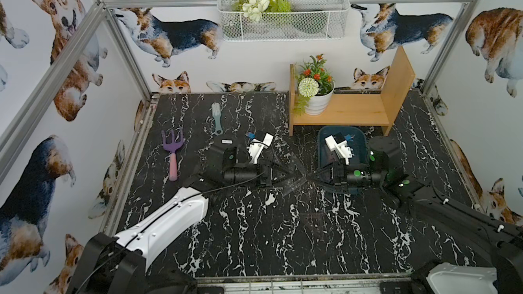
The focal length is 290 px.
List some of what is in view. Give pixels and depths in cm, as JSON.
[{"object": "clear triangle set square", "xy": [306, 180], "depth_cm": 98.1}, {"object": "teal plastic storage box", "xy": [355, 135], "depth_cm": 101.9}, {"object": "teal cleaning brush", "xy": [216, 109], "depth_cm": 117.4}, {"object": "potted flower white pot", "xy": [316, 86], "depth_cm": 94.1}, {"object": "purple pink garden rake", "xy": [174, 146], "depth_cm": 107.1}, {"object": "wooden desk shelf", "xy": [383, 109], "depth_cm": 109.1}]
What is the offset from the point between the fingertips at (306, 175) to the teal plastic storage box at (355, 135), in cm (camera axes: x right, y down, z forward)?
19.6, -8.7, 26.8
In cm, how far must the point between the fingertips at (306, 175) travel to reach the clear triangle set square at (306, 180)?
24.0
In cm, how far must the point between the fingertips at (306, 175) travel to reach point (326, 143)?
9.9
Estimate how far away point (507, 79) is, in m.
0.858
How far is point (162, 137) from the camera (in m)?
1.100
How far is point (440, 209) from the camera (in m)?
0.547
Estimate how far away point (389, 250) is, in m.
0.837
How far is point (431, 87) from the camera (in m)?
1.234
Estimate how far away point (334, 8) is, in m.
0.961
